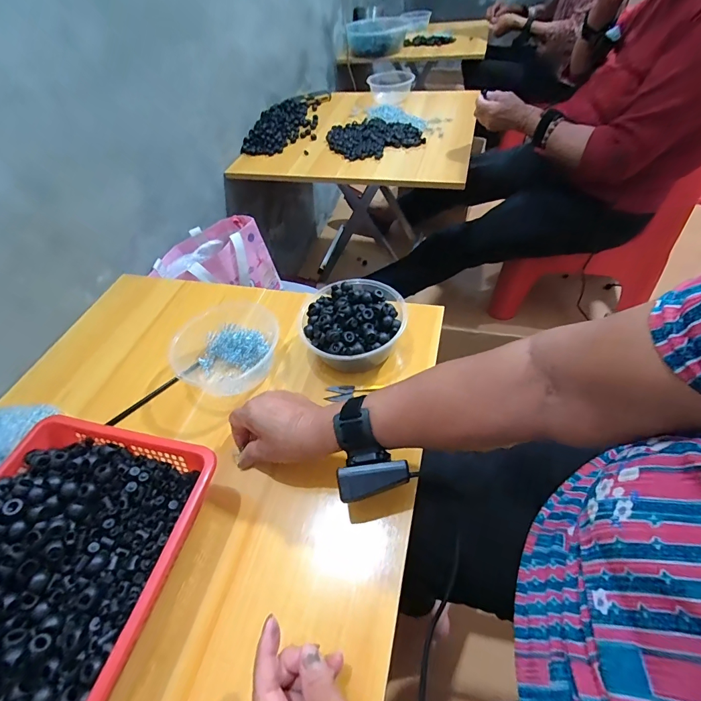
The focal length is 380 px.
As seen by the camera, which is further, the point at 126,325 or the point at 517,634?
the point at 126,325

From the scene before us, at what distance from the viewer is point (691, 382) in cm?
20.1

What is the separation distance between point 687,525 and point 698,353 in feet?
0.288

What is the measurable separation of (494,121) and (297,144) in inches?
19.23

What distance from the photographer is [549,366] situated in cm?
28.8

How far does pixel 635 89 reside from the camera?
738mm

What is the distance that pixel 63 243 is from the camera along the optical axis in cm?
59.1

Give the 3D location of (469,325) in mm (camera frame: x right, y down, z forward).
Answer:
(420, -89, 1336)

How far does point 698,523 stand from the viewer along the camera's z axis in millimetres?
189

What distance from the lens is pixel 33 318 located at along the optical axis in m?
0.597

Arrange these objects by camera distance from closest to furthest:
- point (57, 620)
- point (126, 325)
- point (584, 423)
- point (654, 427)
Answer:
point (654, 427) → point (584, 423) → point (57, 620) → point (126, 325)

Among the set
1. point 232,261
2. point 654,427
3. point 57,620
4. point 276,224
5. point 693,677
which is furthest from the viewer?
point 276,224

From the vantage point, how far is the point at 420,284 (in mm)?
1105

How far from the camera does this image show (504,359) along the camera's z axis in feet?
1.021

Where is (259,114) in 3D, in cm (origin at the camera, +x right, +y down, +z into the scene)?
(-25.2, -65.0, 104.1)

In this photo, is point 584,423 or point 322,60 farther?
point 322,60

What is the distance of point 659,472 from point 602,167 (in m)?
0.786

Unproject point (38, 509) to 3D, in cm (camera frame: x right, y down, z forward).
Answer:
(-28.4, 14.5, 34.5)

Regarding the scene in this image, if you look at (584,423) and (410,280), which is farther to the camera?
(410,280)

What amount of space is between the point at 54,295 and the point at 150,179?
29.2cm

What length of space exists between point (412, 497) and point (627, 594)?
0.202m

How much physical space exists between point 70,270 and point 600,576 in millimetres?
771

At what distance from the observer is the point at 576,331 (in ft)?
0.907
